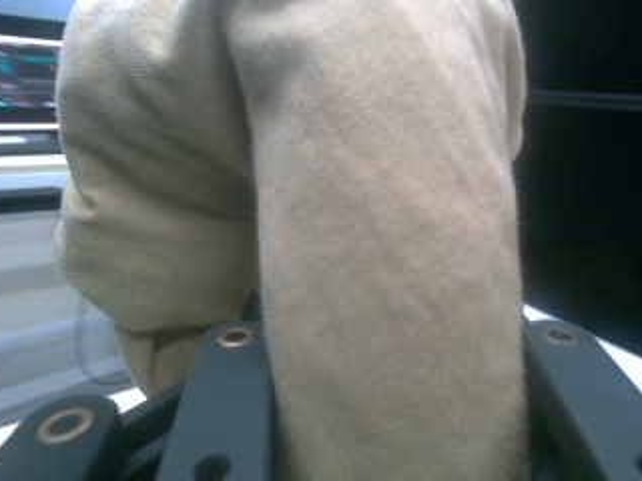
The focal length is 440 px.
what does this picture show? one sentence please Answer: a close-up of beige, twill-like fabric bunched up between the dark grey jaws of a gripper, with a blurry background behind it.
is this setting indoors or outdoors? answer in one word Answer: indoors
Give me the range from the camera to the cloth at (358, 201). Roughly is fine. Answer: ~6cm
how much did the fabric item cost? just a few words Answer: can't tell from the photo
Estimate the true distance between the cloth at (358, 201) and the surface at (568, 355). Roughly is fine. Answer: ~4cm
